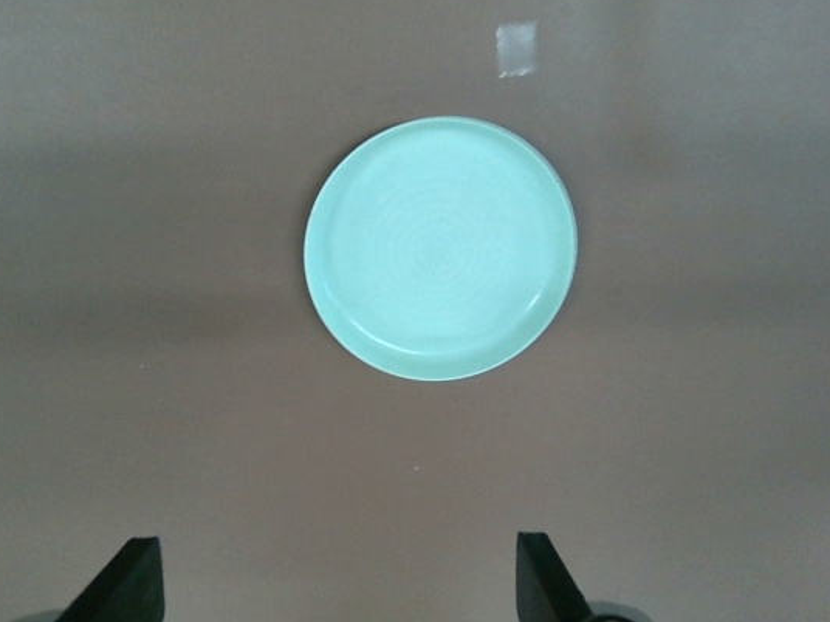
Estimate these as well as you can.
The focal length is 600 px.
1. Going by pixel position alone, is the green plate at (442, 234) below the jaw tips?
No.
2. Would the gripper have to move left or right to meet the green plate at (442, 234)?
I'm going with right.
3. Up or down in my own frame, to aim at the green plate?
Nudge it up.
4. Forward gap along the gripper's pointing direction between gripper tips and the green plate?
Still 10.3 in.
